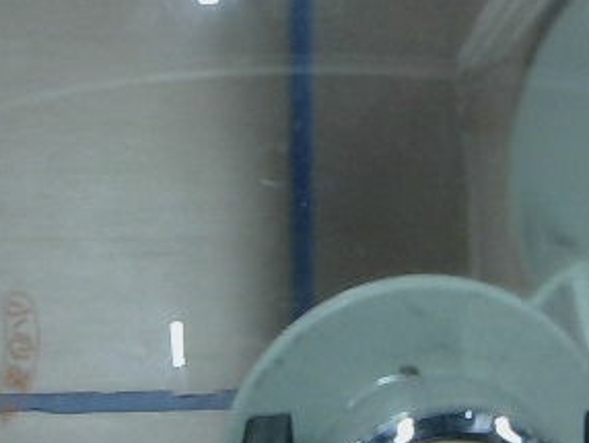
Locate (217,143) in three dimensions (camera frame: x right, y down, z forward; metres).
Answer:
(-0.035, -0.036, 0.436)

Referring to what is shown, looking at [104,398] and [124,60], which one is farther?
[104,398]

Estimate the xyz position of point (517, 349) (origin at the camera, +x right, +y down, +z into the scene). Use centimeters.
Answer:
(4.1, 2.3, 17.4)

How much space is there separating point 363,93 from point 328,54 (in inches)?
0.95

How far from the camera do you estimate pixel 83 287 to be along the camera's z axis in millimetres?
451

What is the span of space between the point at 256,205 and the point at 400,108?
0.263ft

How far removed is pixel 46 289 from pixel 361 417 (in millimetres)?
317

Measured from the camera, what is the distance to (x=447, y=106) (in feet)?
1.421

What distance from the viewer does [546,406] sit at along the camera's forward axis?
0.557ft

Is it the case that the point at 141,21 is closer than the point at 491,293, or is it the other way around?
the point at 491,293

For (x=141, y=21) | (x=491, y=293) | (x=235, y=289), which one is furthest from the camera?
(x=235, y=289)

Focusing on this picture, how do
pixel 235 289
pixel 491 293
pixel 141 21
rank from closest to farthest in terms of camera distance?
1. pixel 491 293
2. pixel 141 21
3. pixel 235 289

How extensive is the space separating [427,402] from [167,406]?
12.82 inches

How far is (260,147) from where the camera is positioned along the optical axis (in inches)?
17.19

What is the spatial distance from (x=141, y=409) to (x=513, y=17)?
0.827ft

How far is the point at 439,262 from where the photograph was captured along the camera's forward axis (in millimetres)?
451

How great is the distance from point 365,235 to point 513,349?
27.4 centimetres

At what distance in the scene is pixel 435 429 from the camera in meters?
0.150

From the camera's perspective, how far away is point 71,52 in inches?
16.74

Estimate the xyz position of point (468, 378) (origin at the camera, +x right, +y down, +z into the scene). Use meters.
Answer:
(0.030, 0.027, 0.168)

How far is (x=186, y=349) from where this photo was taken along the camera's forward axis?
0.459m

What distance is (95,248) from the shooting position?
17.58 inches
